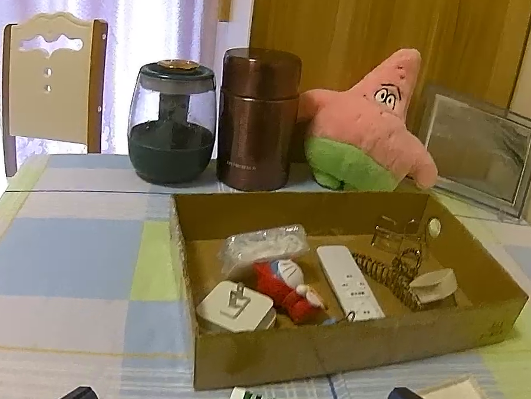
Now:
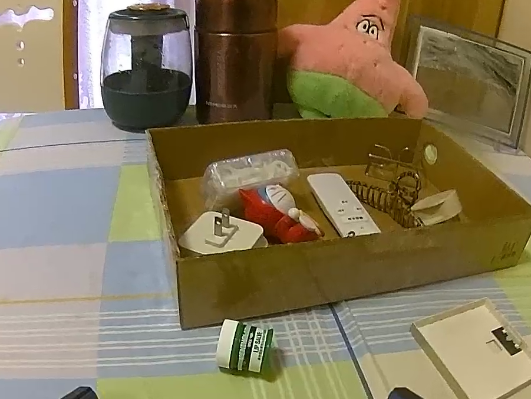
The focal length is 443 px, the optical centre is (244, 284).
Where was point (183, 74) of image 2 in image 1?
[207, 131]
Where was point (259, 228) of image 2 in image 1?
[269, 301]
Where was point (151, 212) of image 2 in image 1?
[170, 273]
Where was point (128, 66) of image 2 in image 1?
[154, 118]
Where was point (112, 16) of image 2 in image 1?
[142, 70]
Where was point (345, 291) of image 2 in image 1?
[342, 364]
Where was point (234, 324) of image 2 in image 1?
[241, 392]
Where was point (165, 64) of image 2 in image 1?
[190, 120]
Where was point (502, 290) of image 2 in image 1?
[487, 366]
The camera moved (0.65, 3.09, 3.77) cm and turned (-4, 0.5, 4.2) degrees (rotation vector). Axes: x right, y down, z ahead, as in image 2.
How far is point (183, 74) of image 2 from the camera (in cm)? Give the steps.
Match in image 1: (207, 131)
Lens distortion: too large to triangulate
Estimated depth ≈ 53.2 cm
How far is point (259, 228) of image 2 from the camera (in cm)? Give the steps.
Match in image 1: (269, 301)
Lens distortion: small
With the camera's turn undone = (269, 301) rotated by (4, -0.5, -4.2) degrees = (265, 268)
Disparity in y = 268 − 228 = 40 px
Pixels from centre = 268 − 284 = -16 px
Depth = (focal length × move down − pixels from centre × move ahead) / disparity = (443 × 3.09 − (-16) × 3.77) / 40 = (1368.87 − (-60.32)) / 40 = 1429.19 / 40 = 35.7 cm
